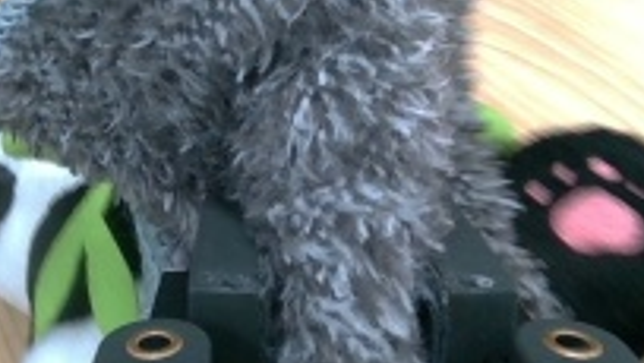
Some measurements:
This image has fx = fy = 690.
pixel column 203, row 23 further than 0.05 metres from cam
Yes

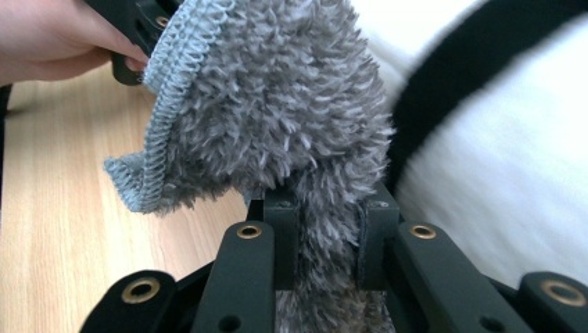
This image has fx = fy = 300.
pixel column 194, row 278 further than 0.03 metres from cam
Yes

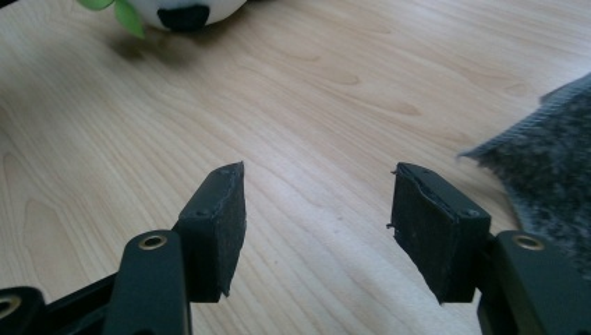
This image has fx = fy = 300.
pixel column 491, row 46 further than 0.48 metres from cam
No

